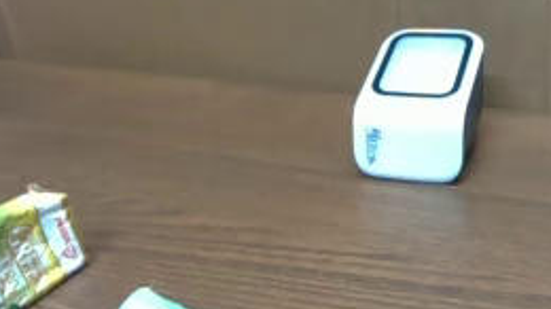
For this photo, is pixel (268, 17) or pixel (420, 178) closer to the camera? Should be pixel (420, 178).
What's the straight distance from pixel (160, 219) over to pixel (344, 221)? The distance is about 0.142 metres.
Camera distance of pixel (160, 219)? Roughly 0.541 metres from the viewpoint.
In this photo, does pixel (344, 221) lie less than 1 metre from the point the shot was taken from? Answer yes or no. Yes
